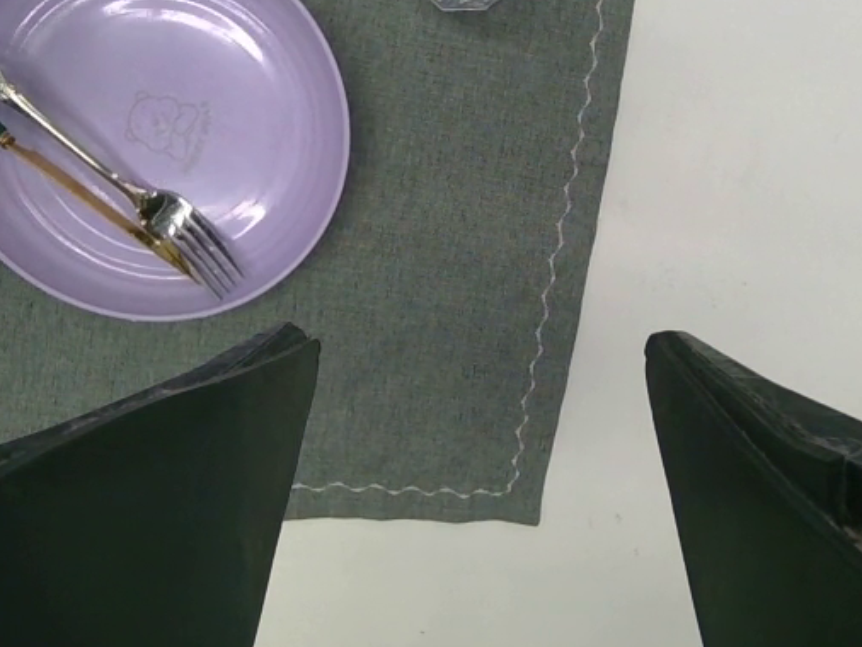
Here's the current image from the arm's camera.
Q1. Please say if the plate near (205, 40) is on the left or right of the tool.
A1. left

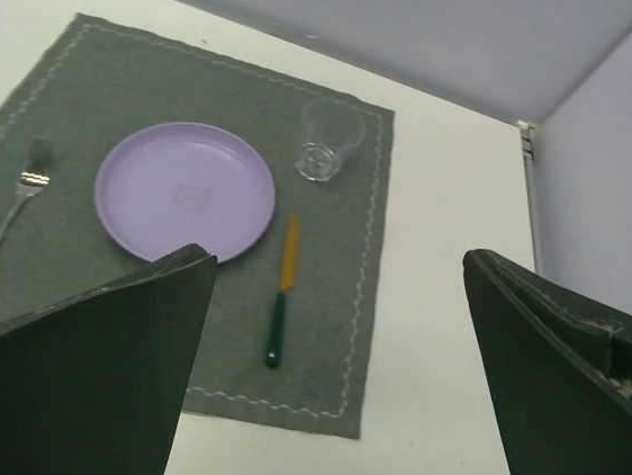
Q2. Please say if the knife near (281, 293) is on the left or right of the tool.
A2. left

